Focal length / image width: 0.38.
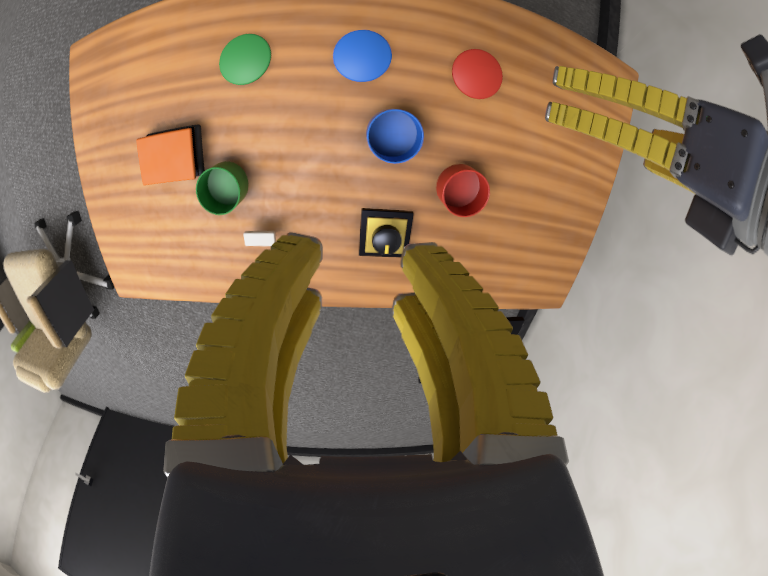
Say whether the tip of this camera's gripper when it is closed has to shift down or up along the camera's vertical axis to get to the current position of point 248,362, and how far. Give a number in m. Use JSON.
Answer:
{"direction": "down", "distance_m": 0.023}

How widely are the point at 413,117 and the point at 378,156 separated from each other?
0.279 ft

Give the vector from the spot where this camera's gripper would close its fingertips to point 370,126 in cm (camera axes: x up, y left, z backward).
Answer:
(24.6, 0.9, -25.7)

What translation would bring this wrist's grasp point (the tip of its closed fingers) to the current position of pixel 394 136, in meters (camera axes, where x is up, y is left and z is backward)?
(0.258, -0.030, -0.311)

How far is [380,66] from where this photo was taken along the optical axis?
0.380 metres

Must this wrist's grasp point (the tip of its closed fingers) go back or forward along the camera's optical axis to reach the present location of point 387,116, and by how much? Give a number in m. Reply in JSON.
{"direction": "forward", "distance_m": 0.289}

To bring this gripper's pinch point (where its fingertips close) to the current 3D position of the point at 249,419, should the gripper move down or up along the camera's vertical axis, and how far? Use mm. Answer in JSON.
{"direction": "down", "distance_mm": 33}

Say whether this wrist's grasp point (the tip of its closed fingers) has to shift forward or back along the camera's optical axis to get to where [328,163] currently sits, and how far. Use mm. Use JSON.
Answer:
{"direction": "forward", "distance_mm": 332}

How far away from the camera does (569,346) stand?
1.371 m

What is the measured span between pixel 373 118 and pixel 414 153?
0.288 feet

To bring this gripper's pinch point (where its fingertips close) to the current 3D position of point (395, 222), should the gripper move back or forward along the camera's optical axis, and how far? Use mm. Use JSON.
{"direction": "forward", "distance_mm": 394}

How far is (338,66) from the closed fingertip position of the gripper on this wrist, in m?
0.426

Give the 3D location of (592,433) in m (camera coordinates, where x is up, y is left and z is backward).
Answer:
(-0.735, -1.053, -1.083)

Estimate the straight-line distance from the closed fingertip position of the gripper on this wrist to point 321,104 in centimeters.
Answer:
41.5

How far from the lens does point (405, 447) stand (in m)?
2.865

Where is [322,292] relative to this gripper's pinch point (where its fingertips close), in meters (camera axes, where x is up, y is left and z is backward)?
(-0.013, 0.125, -0.497)

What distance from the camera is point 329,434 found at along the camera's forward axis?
256.1 cm

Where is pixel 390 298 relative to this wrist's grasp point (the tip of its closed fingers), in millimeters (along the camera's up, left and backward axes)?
(-27, -27, -524)

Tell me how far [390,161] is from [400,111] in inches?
3.77

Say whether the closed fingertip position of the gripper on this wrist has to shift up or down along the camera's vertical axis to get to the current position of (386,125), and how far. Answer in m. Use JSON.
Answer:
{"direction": "up", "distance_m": 0.273}
